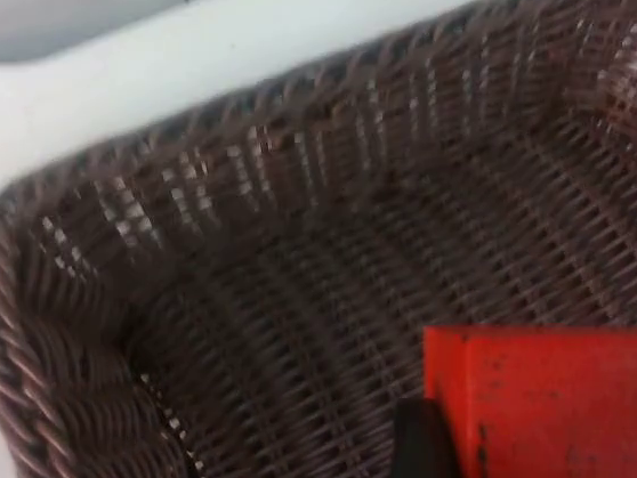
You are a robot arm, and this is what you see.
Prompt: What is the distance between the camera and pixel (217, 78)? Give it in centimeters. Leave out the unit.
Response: 31.5

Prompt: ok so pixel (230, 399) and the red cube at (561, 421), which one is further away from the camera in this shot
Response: pixel (230, 399)

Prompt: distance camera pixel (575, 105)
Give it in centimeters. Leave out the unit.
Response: 30.6

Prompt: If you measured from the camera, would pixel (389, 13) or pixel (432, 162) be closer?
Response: pixel (432, 162)

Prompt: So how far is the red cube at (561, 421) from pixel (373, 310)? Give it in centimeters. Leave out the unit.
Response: 17.2

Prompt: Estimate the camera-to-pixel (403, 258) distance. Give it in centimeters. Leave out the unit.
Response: 27.2

